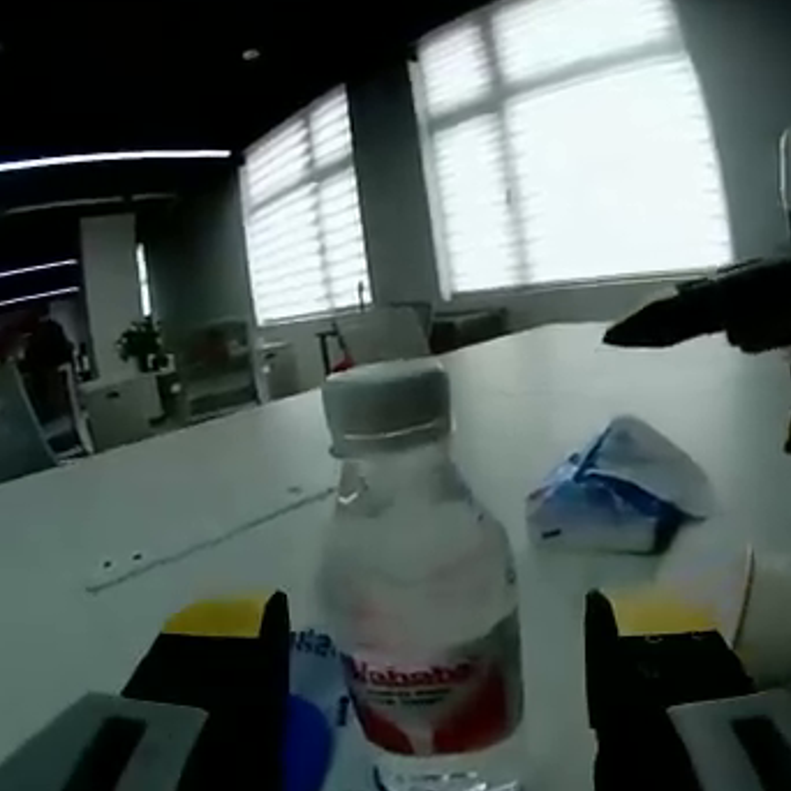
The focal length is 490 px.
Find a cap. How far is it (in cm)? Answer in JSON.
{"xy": [382, 405], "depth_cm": 10.8}
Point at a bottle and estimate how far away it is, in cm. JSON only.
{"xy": [419, 600], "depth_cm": 10.6}
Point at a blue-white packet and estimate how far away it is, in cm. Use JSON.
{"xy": [621, 496], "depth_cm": 32.3}
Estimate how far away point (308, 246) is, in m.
3.783
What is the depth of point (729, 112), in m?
1.756
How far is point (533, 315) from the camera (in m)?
2.662
